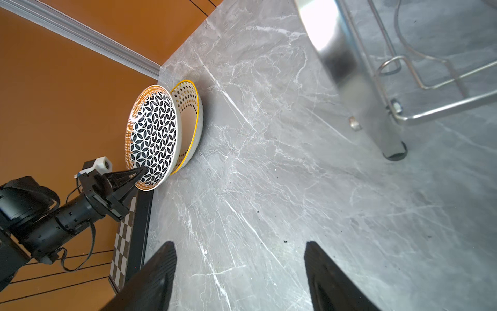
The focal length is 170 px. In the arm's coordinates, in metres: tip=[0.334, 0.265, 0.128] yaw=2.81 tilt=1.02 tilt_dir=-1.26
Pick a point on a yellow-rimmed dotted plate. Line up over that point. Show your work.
Yellow-rimmed dotted plate: pixel (187, 100)
Where the gripper would land: (324, 231)
Offset right in the image ≈ -0.284 m
Offset up in the image ≈ 0.249 m
Image right, in the arm's axes = (cos(yaw), sin(yaw)) = (cos(2.81), sin(2.81)) = (-0.946, 0.326)
Image up, in the arm's axes = (-sin(yaw), cos(yaw)) = (-0.326, -0.946)
Move = offset right * image right + offset up * image up = -0.284 * (-0.946, 0.326) + 0.249 * (-0.326, -0.946) = (0.187, -0.328) m
Goal = tip + move = (0.334, 0.265) + (0.187, -0.328) = (0.521, -0.063) m
Distance to move = sqrt(0.187^2 + (-0.328)^2) = 0.378 m
Lined up before moving (within 0.02 m)? 0.378 >= 0.02, so no
